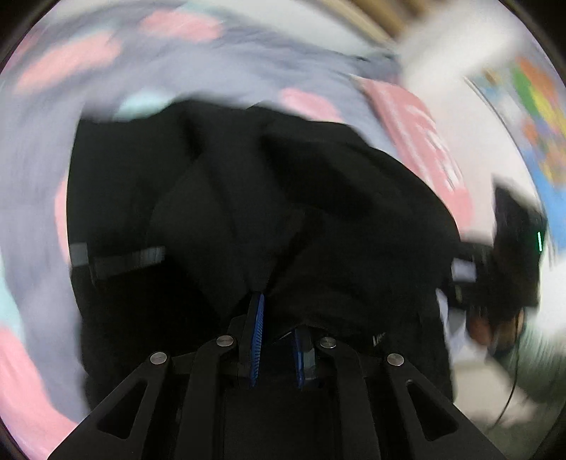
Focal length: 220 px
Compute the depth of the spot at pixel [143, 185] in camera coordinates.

It's roughly 14.4 centimeters from the lens.

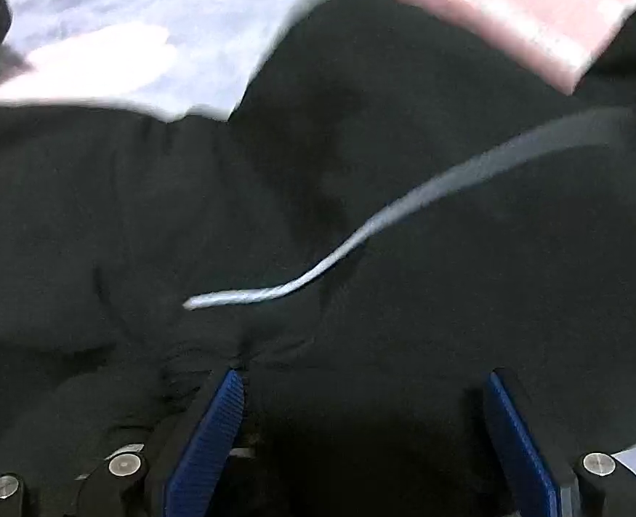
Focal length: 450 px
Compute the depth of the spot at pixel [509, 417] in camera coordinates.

It's roughly 8.7 centimeters from the lens.

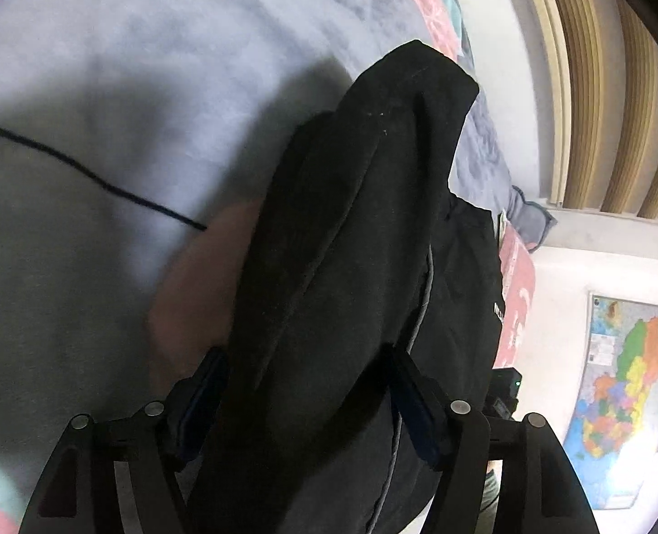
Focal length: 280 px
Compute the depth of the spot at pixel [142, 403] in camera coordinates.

It's roughly 7.6 centimeters from the lens.

